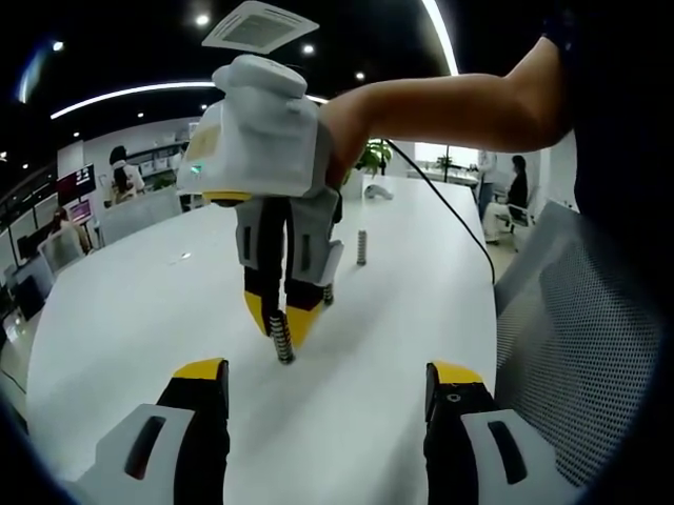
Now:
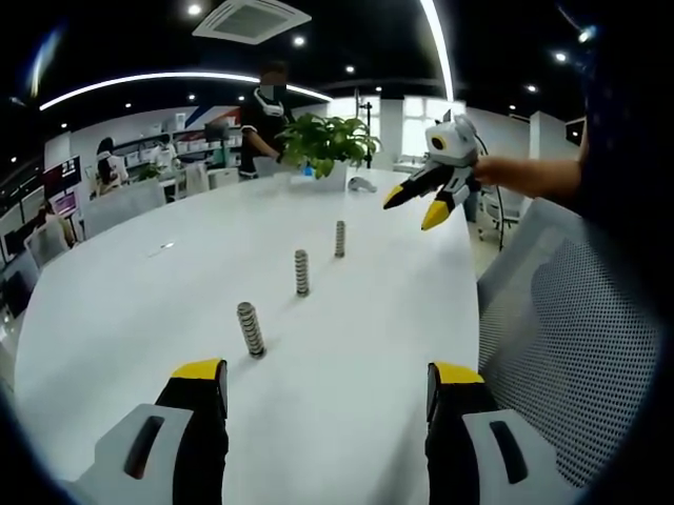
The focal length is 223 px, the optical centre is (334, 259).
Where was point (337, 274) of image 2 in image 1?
[359, 281]
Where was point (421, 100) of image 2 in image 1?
hidden
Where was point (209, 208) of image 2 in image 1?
[227, 217]
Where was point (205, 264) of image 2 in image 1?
[228, 272]
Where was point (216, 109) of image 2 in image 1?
hidden
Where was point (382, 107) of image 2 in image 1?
hidden
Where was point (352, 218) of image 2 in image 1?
[370, 226]
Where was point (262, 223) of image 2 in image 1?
hidden
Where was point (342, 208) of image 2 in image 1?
[360, 216]
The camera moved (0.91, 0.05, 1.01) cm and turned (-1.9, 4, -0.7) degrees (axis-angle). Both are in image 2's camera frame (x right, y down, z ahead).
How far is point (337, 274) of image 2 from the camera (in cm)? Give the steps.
In image 1: (359, 281)
Lens distortion: small
Corrected for the turn = (359, 281) rotated by (1.9, -4, 0.7) degrees = (343, 274)
Disparity in x = 343 - 337 = 6 px, too small to triangulate
Estimated depth ≈ 31.6 cm
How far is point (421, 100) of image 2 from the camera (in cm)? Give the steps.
In image 1: hidden, so can't triangulate
Estimated depth ≈ 381.3 cm
